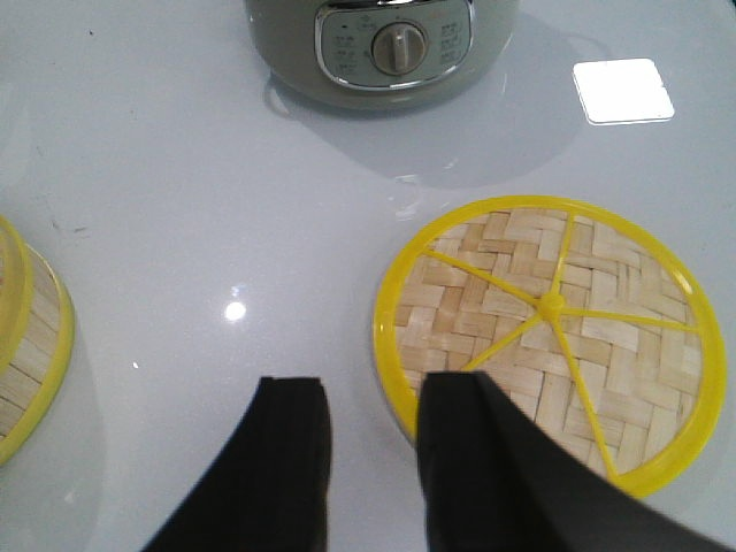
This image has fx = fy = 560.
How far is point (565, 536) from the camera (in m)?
0.063
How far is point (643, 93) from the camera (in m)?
0.511
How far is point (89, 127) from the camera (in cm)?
52.8
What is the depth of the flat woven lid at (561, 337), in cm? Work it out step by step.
True span: about 22.2 cm
Edge pixels: (377, 292), (726, 379)
Span in pixels = sqrt((726 - 377)^2 + (379 - 292)^2) = 360 px
Depth = focal length * true span / span in pixels = 560 * 22.2 / 360 = 34.5 cm
